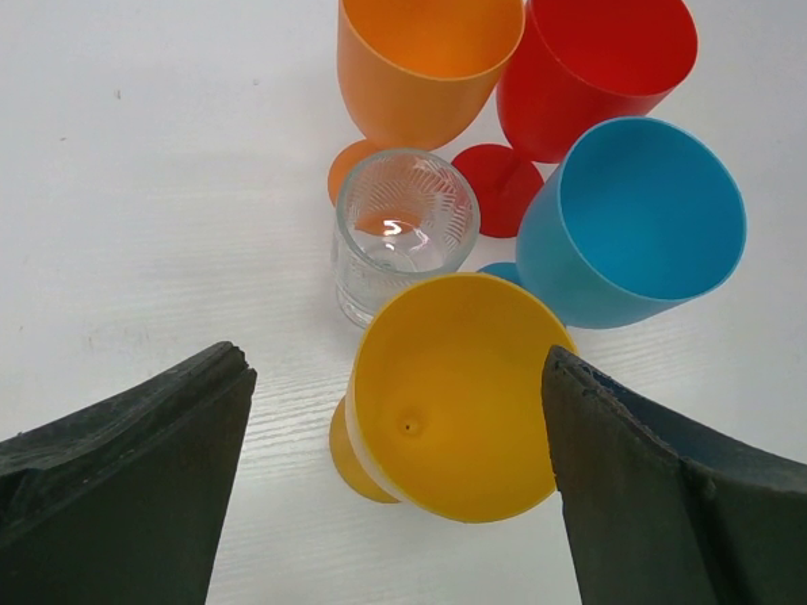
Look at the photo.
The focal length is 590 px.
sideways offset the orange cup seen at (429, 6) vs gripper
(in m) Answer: right by 0.012
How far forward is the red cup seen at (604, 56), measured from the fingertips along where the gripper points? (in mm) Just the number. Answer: 205
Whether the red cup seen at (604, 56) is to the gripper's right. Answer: Yes.
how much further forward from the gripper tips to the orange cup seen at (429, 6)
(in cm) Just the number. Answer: 21.5
